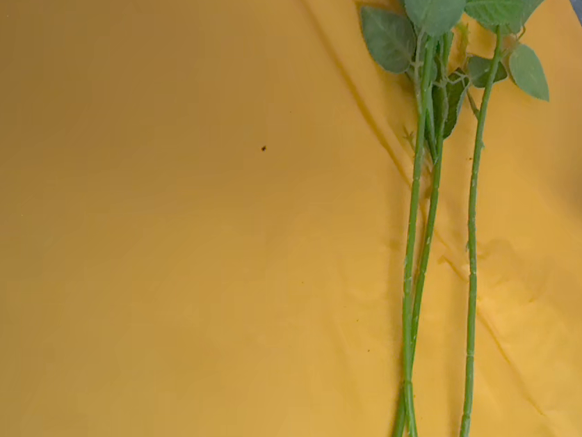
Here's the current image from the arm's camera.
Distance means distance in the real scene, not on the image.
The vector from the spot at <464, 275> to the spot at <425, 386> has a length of 7.7 cm.
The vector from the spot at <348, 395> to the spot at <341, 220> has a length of 9.9 cm.
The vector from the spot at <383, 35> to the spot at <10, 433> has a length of 27.8 cm.
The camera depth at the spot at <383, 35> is 31.7 cm.
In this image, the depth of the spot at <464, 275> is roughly 31.8 cm.
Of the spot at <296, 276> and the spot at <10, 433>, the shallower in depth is the spot at <10, 433>.
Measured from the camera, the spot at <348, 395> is 27.9 cm away.
